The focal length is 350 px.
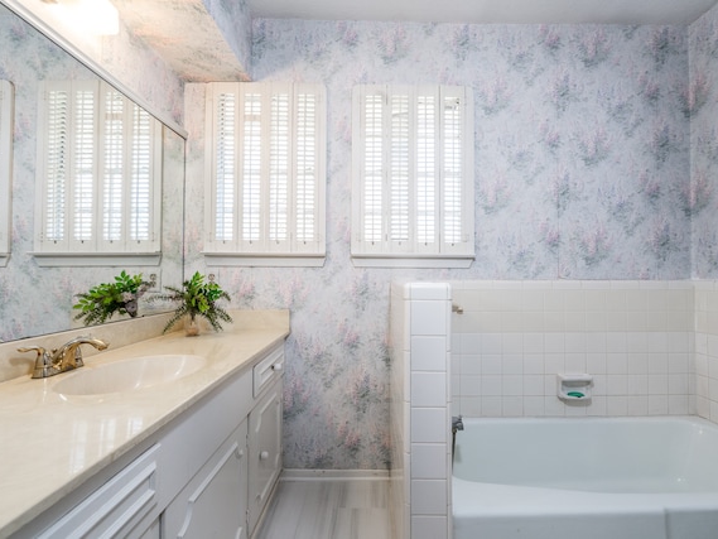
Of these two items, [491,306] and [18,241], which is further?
[491,306]

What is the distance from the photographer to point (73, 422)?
783mm

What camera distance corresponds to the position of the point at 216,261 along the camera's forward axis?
2083 millimetres

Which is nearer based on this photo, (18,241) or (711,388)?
(18,241)

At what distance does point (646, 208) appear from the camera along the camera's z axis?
1984 mm

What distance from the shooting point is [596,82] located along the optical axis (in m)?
2.01

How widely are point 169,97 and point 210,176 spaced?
0.44m

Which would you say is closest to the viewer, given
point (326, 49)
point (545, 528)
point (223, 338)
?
point (545, 528)

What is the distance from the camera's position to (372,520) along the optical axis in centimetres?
169

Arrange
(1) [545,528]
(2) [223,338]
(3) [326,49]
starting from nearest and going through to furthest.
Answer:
(1) [545,528] → (2) [223,338] → (3) [326,49]

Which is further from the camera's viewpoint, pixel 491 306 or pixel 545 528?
pixel 491 306

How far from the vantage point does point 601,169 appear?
2.00 metres

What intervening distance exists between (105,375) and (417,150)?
1.77 metres

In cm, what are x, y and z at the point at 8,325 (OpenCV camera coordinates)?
(-106, 17, 112)

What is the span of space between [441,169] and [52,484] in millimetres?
1948

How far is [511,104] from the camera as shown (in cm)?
203

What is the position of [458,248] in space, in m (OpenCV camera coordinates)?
(0.58, -0.12, 2.00)

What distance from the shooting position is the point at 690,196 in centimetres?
198

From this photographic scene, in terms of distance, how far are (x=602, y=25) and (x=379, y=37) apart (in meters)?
1.32

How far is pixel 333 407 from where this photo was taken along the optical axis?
2.05 m

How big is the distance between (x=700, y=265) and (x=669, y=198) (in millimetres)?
419

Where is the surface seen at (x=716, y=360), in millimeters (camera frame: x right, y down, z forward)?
(1907, 485, 1793)

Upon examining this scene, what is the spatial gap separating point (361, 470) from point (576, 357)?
54.1 inches
